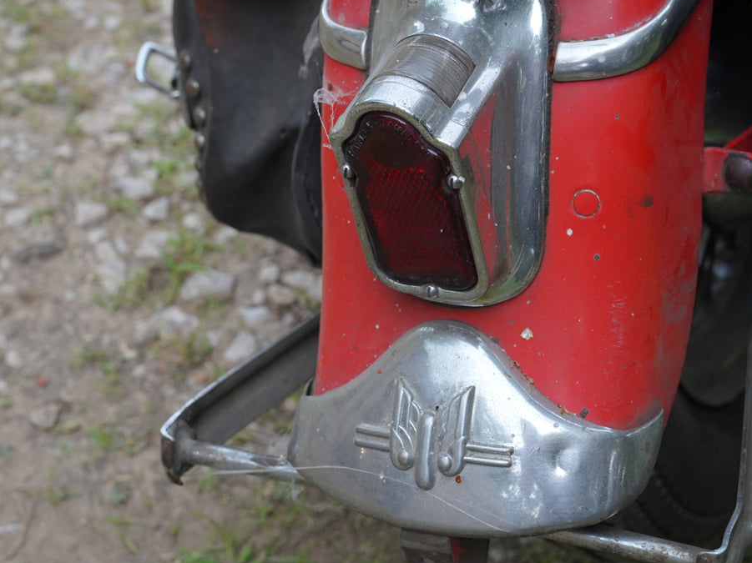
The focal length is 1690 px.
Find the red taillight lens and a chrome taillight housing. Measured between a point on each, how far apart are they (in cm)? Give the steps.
Red taillight lens: at (408, 204), depth ~ 78.1 cm
Chrome taillight housing: at (451, 134), depth ~ 75.2 cm
Gap in the image plane ~ 3.7 cm
Depth gap = 78.1 - 75.2 = 2.9 cm
Total distance = sqrt(gap in the image plane**2 + depth gap**2) = sqrt(3.7**2 + 2.9**2) = 4.7 cm
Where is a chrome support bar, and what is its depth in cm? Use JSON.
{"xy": [578, 50], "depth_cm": 78.0}
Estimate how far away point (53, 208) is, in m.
1.476
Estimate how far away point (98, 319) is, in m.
1.371
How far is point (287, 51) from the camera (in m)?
0.998
